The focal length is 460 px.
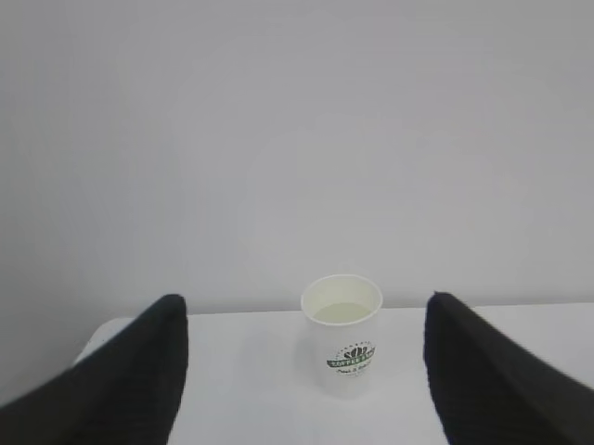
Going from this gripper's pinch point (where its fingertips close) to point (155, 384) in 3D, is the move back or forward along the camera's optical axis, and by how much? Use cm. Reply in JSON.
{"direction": "back", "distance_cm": 2.3}

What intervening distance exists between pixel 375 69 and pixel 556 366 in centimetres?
38.3

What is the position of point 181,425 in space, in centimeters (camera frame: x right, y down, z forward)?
(-12.1, 22.9, 48.3)

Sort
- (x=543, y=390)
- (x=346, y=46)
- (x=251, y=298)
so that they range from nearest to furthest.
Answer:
(x=543, y=390) → (x=346, y=46) → (x=251, y=298)

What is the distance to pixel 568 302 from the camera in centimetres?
64.2

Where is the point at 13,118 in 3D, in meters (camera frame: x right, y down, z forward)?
(-0.341, -0.107, 0.554)

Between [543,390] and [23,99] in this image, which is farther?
[23,99]

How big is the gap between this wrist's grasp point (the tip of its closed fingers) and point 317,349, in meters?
0.37

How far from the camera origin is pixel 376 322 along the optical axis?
461mm

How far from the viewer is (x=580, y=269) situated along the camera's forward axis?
2.022 ft

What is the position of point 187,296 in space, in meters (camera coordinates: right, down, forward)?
(-0.161, 0.131, 0.675)

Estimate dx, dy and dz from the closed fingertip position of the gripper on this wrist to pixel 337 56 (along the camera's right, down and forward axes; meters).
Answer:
(0.042, -0.197, 0.380)

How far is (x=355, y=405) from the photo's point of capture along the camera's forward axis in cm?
48.5

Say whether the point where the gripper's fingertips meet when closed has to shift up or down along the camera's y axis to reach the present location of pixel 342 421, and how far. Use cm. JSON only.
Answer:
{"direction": "down", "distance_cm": 18.6}

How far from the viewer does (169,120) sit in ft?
1.79

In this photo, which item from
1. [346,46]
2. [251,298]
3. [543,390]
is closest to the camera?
[543,390]

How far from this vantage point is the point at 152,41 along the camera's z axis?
1.651 ft

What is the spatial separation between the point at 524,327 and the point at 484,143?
0.23 metres

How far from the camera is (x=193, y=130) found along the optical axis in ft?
1.81

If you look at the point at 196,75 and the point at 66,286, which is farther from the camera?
the point at 66,286

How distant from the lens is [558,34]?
1.569 feet

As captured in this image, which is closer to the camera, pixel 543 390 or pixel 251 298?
pixel 543 390

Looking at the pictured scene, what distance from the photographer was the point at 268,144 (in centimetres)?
55.4

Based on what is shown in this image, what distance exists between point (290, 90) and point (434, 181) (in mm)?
210

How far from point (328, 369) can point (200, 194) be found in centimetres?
27.0

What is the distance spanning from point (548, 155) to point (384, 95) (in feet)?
0.69

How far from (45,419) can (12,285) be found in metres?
0.73
